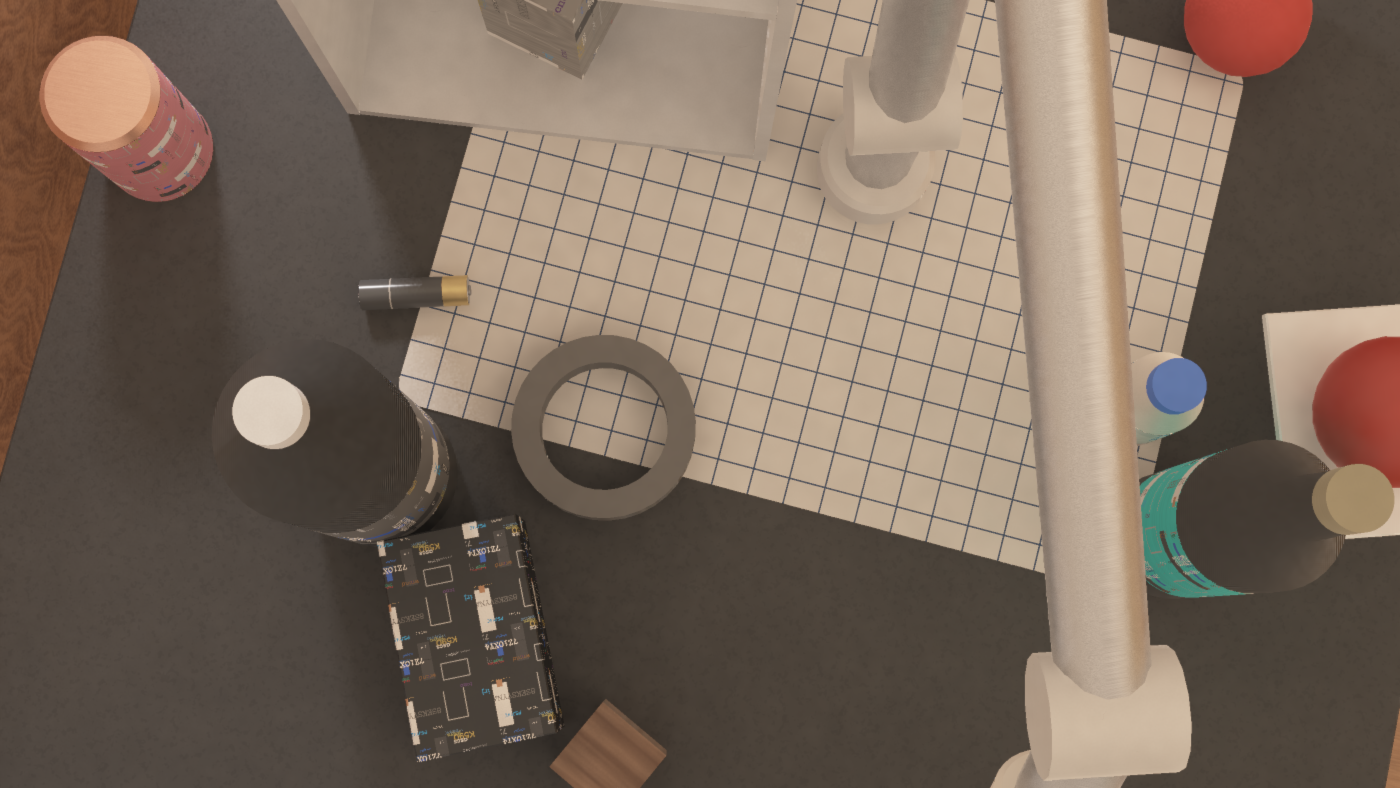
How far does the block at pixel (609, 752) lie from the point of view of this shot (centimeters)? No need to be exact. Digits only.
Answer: 100
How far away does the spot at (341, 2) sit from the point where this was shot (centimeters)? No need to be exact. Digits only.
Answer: 101
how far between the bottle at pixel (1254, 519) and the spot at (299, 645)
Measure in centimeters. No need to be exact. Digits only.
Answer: 55
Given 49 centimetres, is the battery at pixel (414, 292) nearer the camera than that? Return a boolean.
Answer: false
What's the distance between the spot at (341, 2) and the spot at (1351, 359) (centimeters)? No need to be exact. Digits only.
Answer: 60
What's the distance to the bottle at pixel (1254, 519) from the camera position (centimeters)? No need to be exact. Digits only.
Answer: 85
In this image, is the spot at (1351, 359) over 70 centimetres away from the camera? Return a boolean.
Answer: true
